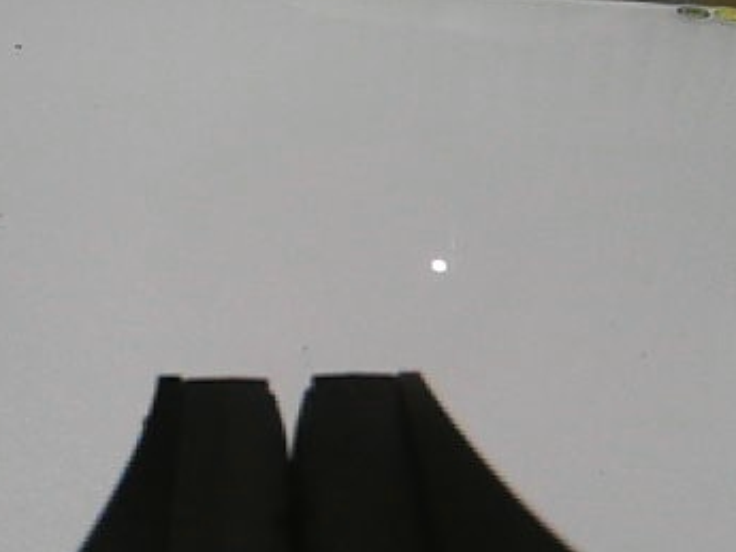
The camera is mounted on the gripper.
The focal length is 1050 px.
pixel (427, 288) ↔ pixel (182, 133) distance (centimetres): 20.4
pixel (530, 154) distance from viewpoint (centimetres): 65.9
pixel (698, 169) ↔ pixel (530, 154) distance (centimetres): 10.1
